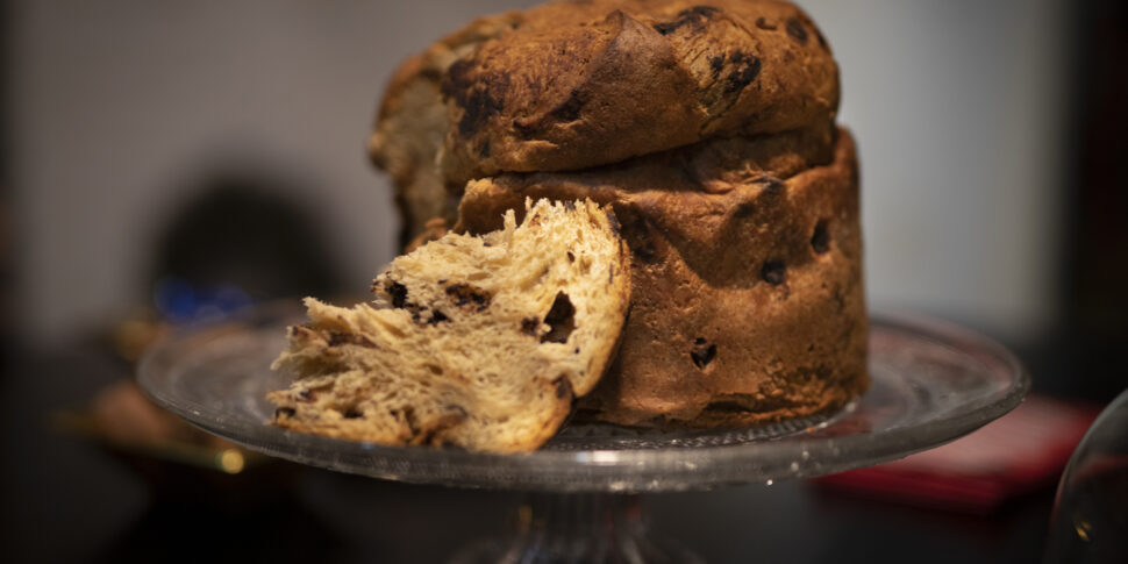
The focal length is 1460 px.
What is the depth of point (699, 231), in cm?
50.4
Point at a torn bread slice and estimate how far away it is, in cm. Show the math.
Position in the image: (466, 336)
Endpoints: (275, 420), (627, 270)
Apparent size = √((627 - 275)² + (420 - 270)²) = 383 px
Physical size ≈ 12.0 cm
Distance = focal length · physical size / apparent size = 1460 · 12.0 / 383 = 45.7 cm
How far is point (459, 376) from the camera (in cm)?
45.1
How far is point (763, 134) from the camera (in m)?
0.526
